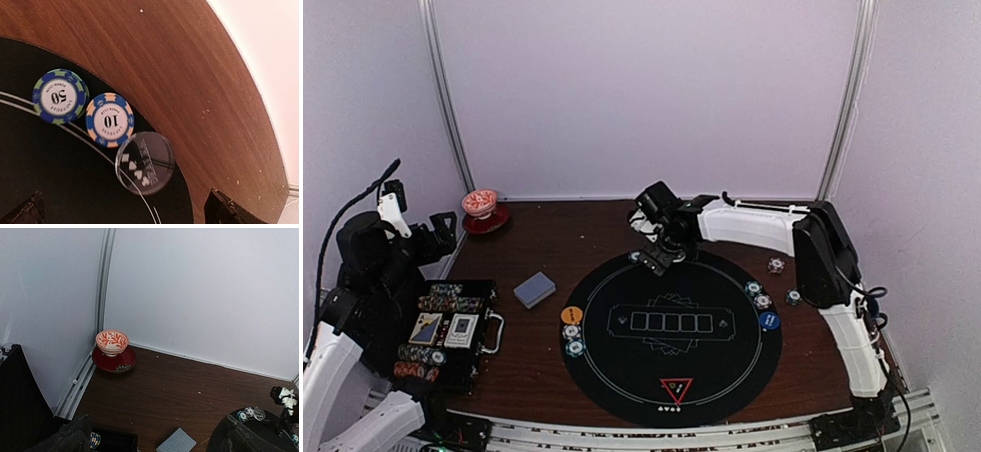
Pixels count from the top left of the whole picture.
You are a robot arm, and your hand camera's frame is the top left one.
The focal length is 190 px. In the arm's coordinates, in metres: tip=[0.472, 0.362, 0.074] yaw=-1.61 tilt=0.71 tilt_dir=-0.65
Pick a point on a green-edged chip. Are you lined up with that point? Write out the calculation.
Green-edged chip: pixel (60, 96)
Where the gripper would land if it went straight down: (91, 179)
Error right in the image ~ -0.028 m
Error up in the image ~ 0.067 m
Image right, in the arm's axes = (cos(yaw), sin(yaw)) = (cos(-1.61), sin(-1.61)) = (-0.039, -0.999)
Image up, in the arm's axes = (-sin(yaw), cos(yaw)) = (0.999, -0.039)
Move = error right * image right + error up * image up = -0.028 * (-0.039, -0.999) + 0.067 * (0.999, -0.039) = (0.068, 0.025) m
Target = tip + move = (0.472, 0.362) + (0.068, 0.025) = (0.540, 0.387) m
Length of the move = sqrt(0.068**2 + 0.025**2) = 0.072 m
Lined up (within 0.02 m)? 0.072 >= 0.02, so no
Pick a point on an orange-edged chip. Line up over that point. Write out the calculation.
Orange-edged chip: pixel (109, 120)
Where the gripper would land if it went straight down: (91, 179)
Error right in the image ~ 0.010 m
Error up in the image ~ 0.050 m
Image right, in the arm's axes = (cos(yaw), sin(yaw)) = (cos(-1.61), sin(-1.61)) = (-0.039, -0.999)
Image up, in the arm's axes = (-sin(yaw), cos(yaw)) = (0.999, -0.039)
Move = error right * image right + error up * image up = 0.010 * (-0.039, -0.999) + 0.050 * (0.999, -0.039) = (0.050, -0.012) m
Target = tip + move = (0.472, 0.362) + (0.050, -0.012) = (0.522, 0.350) m
Length of the move = sqrt(0.050**2 + (-0.012)**2) = 0.051 m
Already lined up (within 0.02 m)? 0.051 >= 0.02, so no
